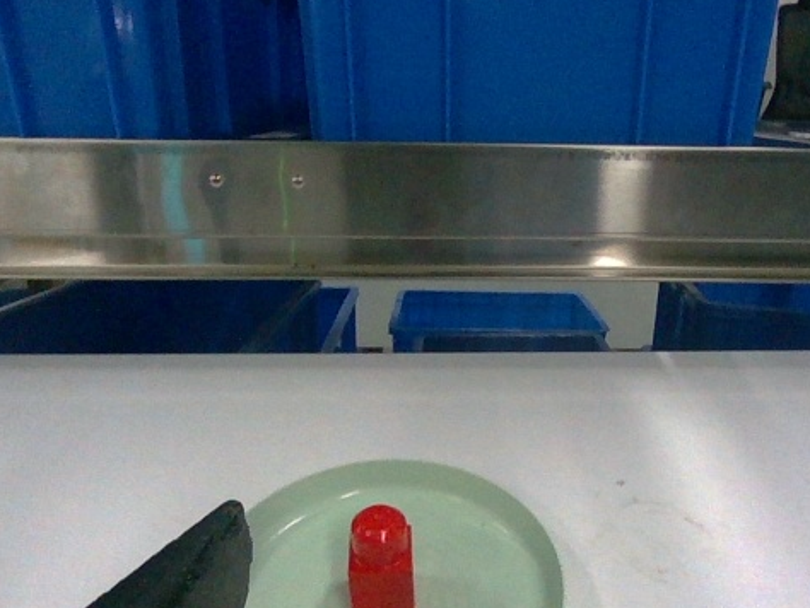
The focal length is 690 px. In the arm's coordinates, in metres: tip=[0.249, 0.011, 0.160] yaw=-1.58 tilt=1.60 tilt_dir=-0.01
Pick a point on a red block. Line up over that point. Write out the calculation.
Red block: at (380, 554)
Going straight down, the gripper lands: below the picture
Error right in the picture ≈ -0.051 m
Error up in the picture ≈ 0.158 m
Picture right, in the arm's axes = (cos(yaw), sin(yaw)) = (cos(-1.58), sin(-1.58)) = (-0.009, -1.000)
Picture up, in the arm's axes = (-sin(yaw), cos(yaw)) = (1.000, -0.009)
Move = error right × picture right + error up × picture up = -0.051 × (-0.009, -1.000) + 0.158 × (1.000, -0.009) = (0.158, 0.050) m
Target = tip + move = (0.249, 0.011) + (0.158, 0.050) = (0.407, 0.061) m
Distance to move = √(0.158² + 0.050²) = 0.166 m
Lined up already (within 0.02 m)? 0.166 ≥ 0.02, so no
